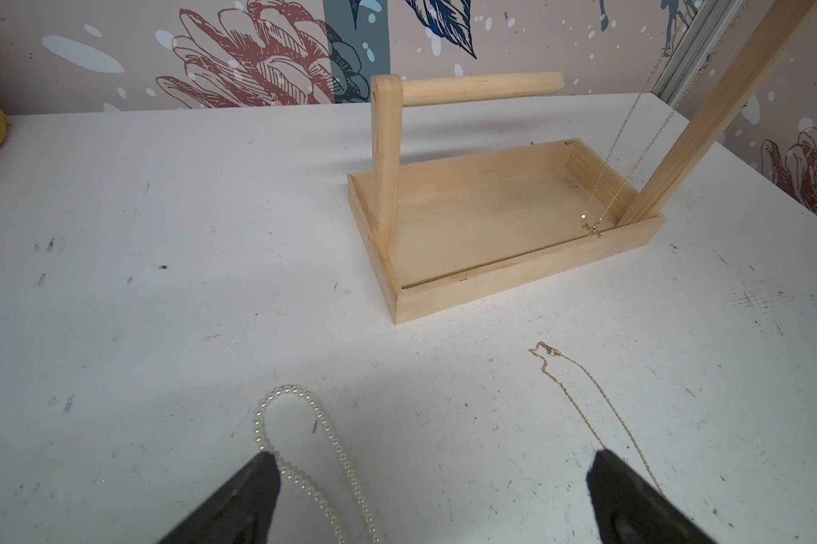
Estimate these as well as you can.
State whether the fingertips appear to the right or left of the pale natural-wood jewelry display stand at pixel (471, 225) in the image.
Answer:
left
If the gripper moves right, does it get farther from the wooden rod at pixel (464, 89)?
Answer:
no
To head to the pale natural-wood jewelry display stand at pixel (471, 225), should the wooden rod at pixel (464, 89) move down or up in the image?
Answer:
down
